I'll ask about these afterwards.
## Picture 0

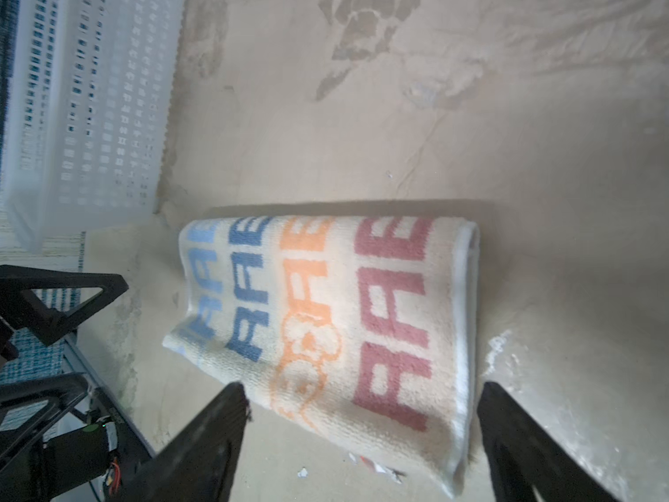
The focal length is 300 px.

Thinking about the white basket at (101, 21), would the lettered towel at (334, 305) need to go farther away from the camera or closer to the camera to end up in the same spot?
farther
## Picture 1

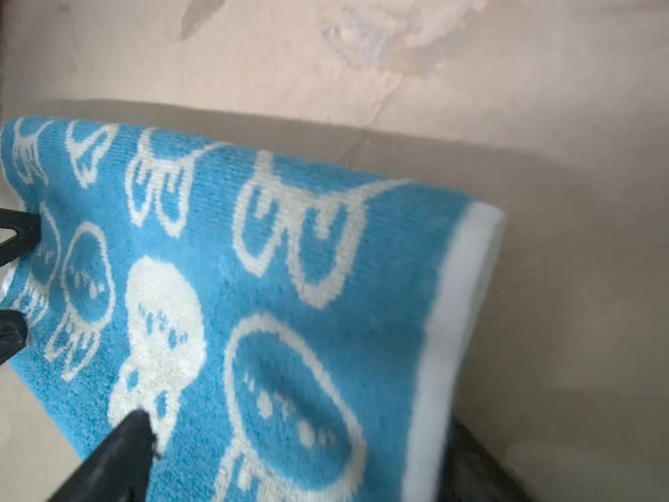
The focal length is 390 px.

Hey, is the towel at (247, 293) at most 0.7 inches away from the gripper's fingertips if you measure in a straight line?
no
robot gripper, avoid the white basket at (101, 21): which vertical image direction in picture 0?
down
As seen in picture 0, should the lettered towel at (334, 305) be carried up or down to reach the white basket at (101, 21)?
up
